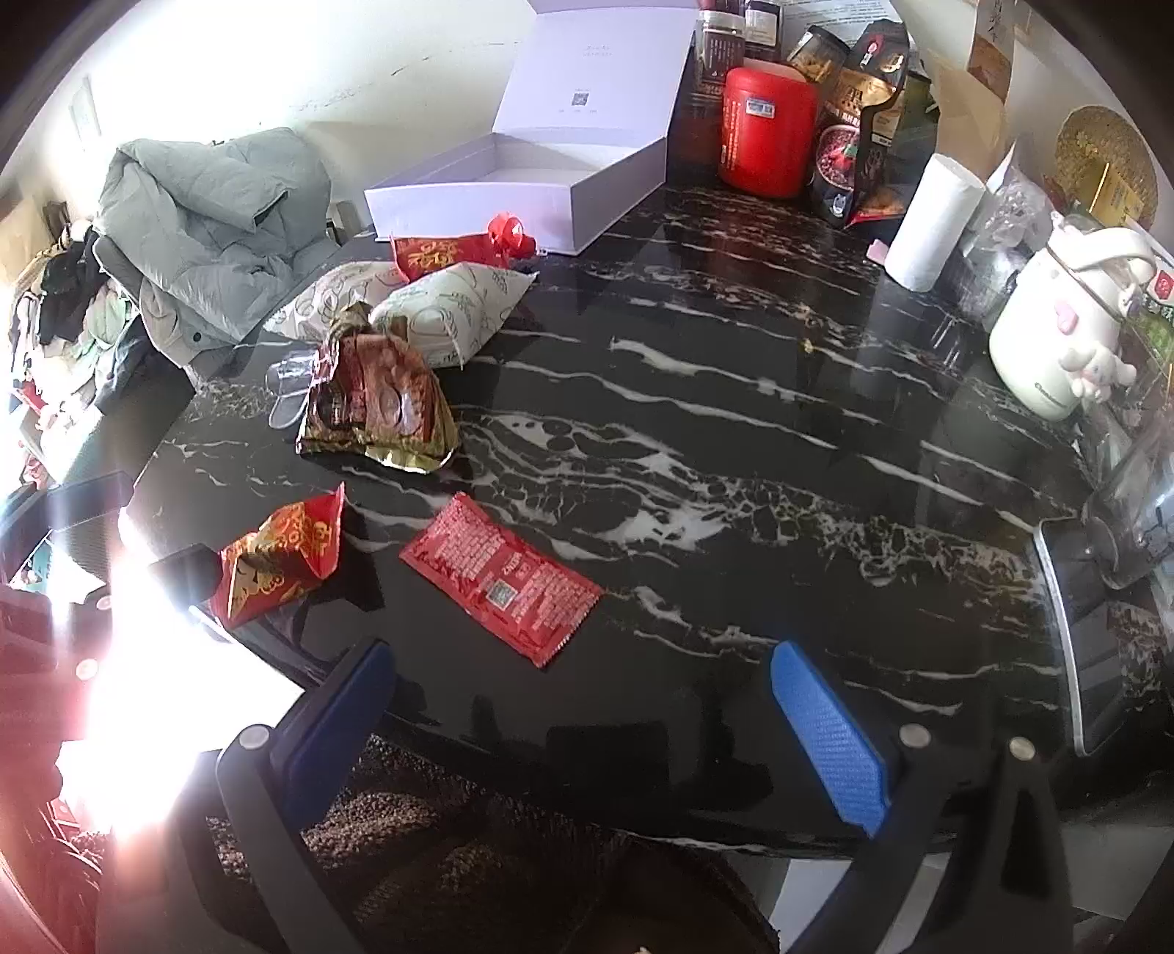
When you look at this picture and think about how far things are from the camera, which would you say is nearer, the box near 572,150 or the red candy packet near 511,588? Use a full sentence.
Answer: Looking at the box near 572,150 and the red candy packet near 511,588, the camera sits closer to the red candy packet.
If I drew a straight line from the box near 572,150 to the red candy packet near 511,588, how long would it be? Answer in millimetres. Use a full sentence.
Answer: The distance of the box near 572,150 from the red candy packet near 511,588 is about 510 mm.
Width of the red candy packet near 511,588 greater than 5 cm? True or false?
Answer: false
